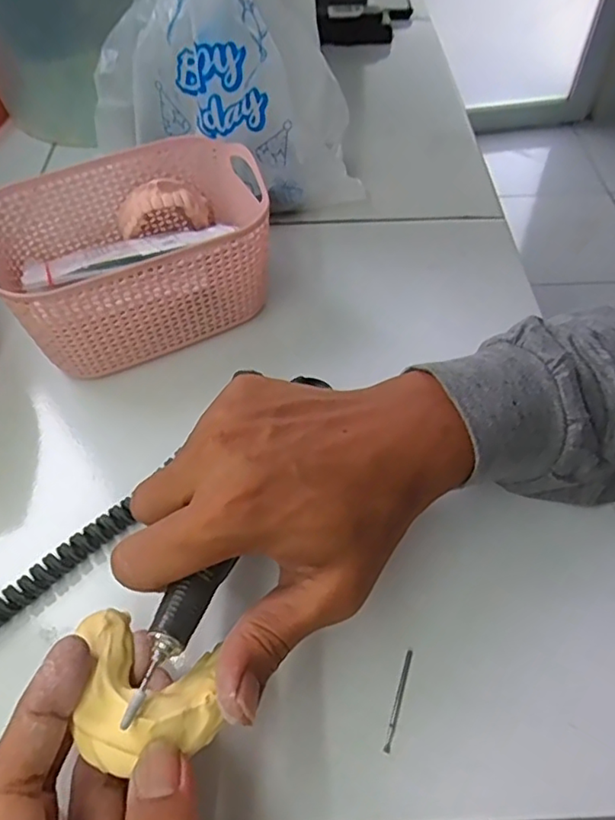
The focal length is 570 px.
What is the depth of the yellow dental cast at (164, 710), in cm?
22.5
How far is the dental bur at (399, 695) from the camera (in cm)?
26.4
